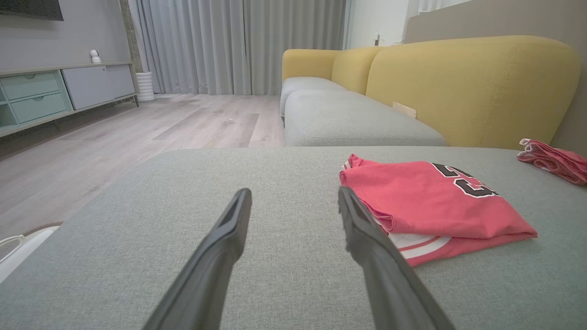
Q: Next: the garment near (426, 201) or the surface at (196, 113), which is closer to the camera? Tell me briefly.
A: It looks like the garment near (426, 201) is nearer.
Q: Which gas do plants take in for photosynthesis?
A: Carbon dioxide
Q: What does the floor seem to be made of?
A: The floor seems to be made of wood or wood-look planks.
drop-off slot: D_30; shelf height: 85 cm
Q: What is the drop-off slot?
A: The drop-off slot is D_30.
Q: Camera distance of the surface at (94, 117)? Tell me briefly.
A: Close to 221 cm.
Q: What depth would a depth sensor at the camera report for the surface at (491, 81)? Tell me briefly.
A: Maybe 67 cm.
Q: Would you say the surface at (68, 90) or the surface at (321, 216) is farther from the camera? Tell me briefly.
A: My answer is the surface at (68, 90).
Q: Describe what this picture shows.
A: A gripper is over a grey cushioned surface with a folded red garment on it, in a living room with a yellow and grey sofa, a low cabinet and grey curtains.
